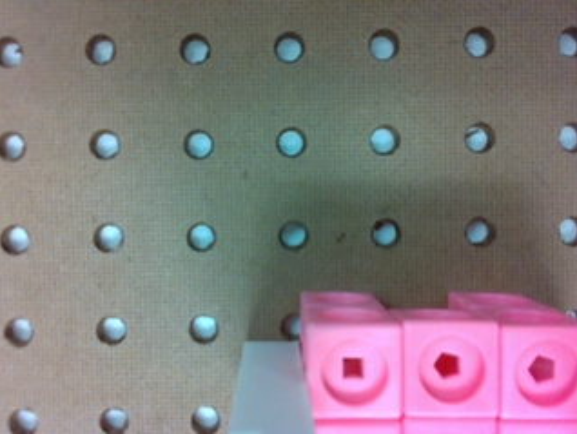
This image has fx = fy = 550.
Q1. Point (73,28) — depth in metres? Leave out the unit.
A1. 0.150

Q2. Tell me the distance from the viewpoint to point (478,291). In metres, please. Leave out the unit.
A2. 0.153

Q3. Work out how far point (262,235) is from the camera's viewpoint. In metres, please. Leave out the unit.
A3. 0.152

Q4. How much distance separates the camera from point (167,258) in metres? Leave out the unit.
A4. 0.152

